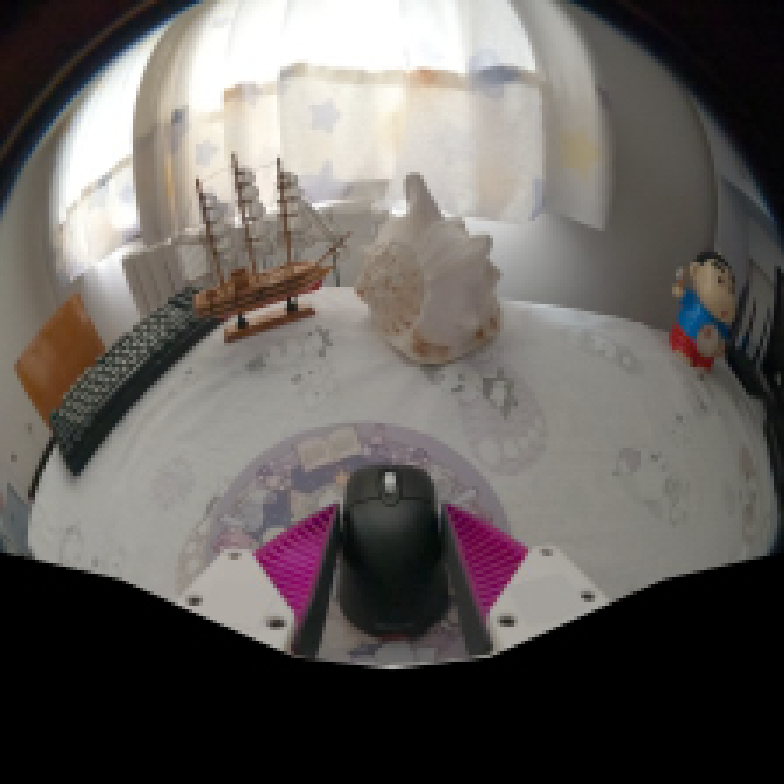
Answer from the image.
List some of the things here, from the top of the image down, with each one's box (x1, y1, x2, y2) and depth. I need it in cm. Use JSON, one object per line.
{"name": "wooden sailing ship model", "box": [196, 154, 350, 343], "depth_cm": 34.0}
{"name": "white conch shell", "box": [354, 175, 500, 364], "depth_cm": 29.6}
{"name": "purple round mouse pad", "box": [182, 424, 508, 665], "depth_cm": 23.1}

